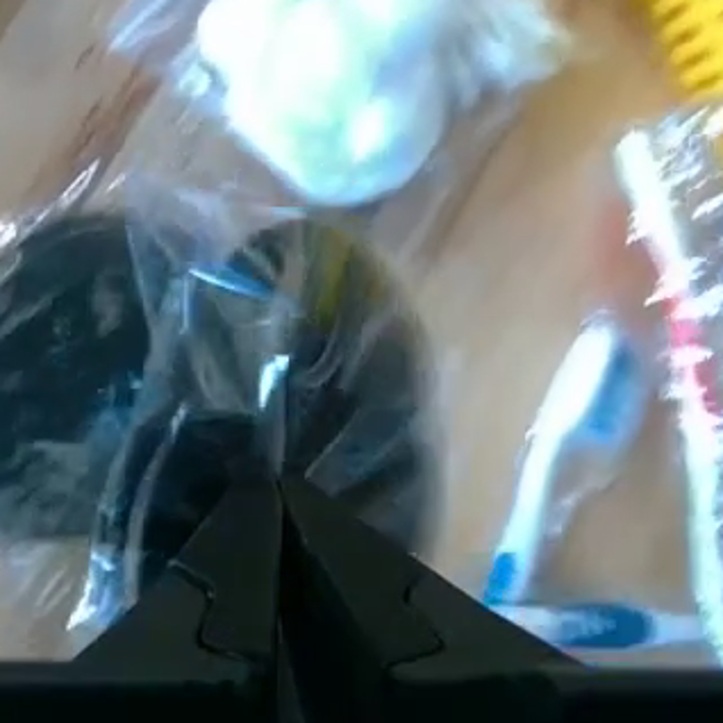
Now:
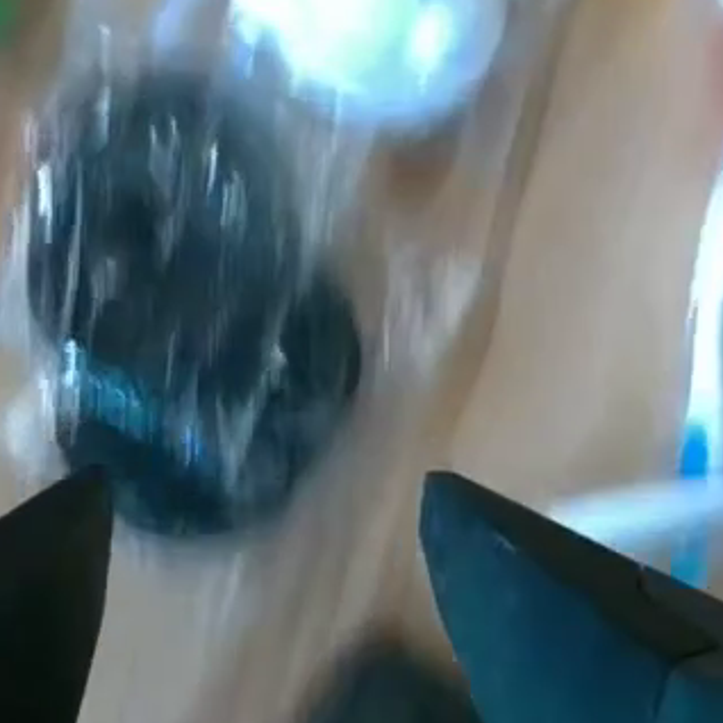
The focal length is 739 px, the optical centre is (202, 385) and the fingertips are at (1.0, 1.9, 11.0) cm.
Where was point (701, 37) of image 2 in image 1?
[594, 205]
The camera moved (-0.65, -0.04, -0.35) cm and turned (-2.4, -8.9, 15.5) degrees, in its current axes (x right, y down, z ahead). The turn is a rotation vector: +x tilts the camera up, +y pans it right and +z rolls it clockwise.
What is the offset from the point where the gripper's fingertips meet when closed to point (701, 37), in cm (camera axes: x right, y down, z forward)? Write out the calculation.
Same point in image 1: (594, 205)
Lens distortion: small, but the parallax is too slight for a reliable depth
Depth by eye ≈ 20.1 cm
Right of the camera ≈ 13.8 cm
Down from the camera ≈ -9.6 cm
Offset = (right, down, depth) - fingertips = (13.8, -9.6, 20.1) - (1.0, 1.9, 11.0) = (12.8, -11.5, 9.1) cm
If I closed now, would that point be between the fingertips? no
